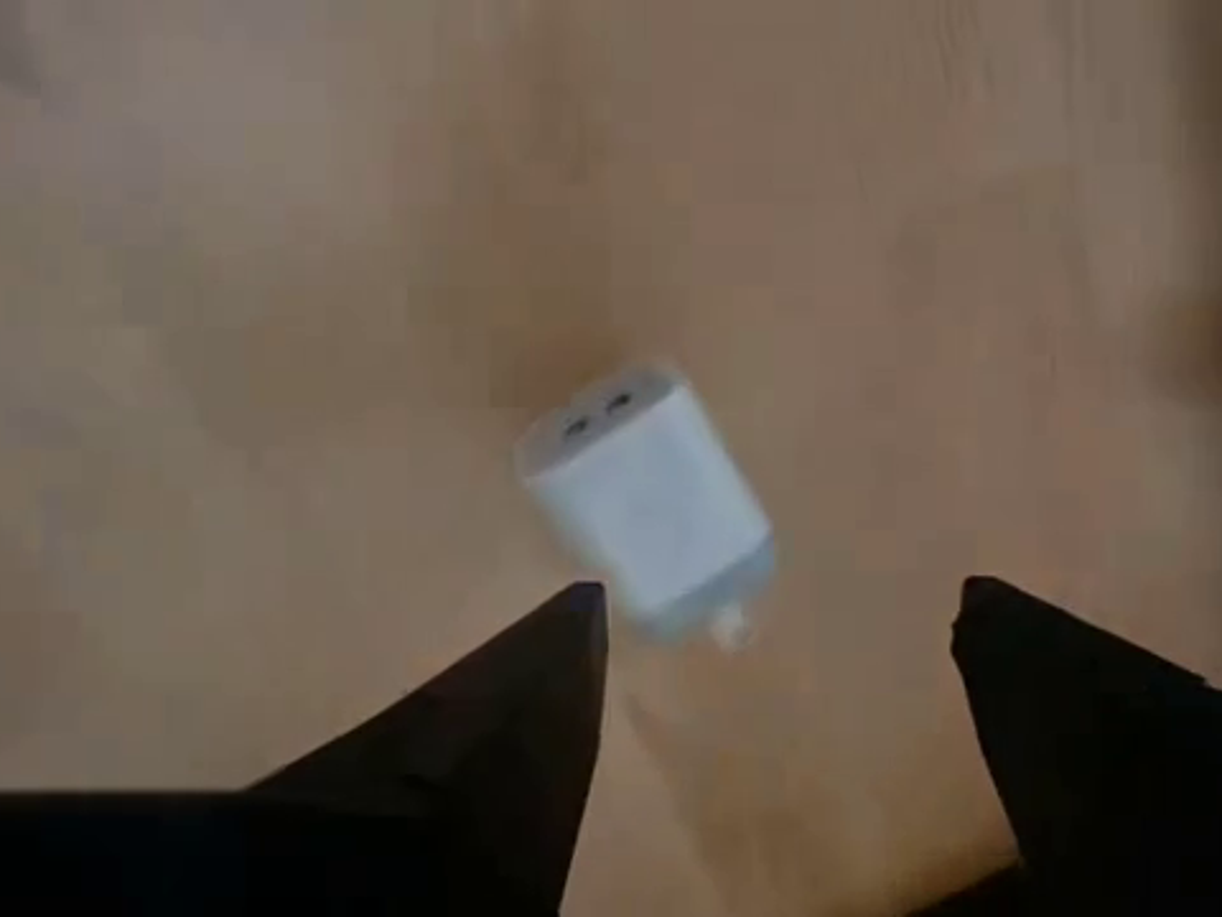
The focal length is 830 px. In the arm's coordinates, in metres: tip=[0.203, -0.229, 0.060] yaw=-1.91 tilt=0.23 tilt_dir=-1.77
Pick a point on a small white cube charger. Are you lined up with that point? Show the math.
Small white cube charger: at (645, 500)
Spot straight below the gripper: (721, 516)
Gap right in the picture ~ -0.013 m
Gap up in the picture ~ 0.004 m
Picture right, in the arm's axes = (cos(yaw), sin(yaw)) = (cos(-1.91), sin(-1.91)) = (-0.333, -0.943)
Picture up, in the arm's axes = (-sin(yaw), cos(yaw)) = (0.943, -0.333)
Move = gap right * picture right + gap up * picture up = -0.013 * (-0.333, -0.943) + 0.004 * (0.943, -0.333) = (0.008, 0.011) m
Goal = tip + move = (0.203, -0.229) + (0.008, 0.011) = (0.211, -0.218) m
Length of the move = sqrt(0.008**2 + 0.011**2) = 0.014 m
Lined up (within 0.02 m)? 0.014 < 0.02, so yes
